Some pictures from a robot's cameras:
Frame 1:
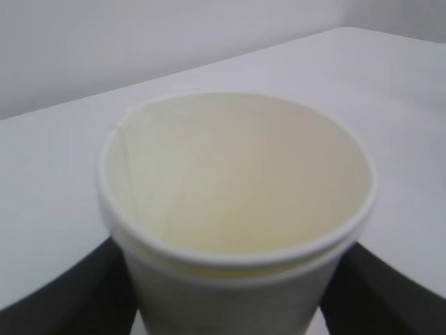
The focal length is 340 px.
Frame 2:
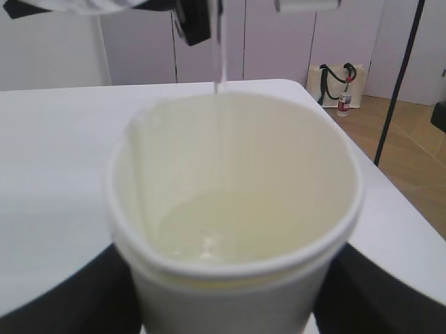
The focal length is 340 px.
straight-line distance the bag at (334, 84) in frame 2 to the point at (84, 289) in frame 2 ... 229.5 cm
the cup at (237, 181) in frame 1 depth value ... 13.5 cm
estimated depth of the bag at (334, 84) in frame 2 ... 219.3 cm
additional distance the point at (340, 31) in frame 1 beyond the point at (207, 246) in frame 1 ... 47.7 cm
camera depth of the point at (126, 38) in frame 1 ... 35.3 cm
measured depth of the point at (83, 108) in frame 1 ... 30.4 cm
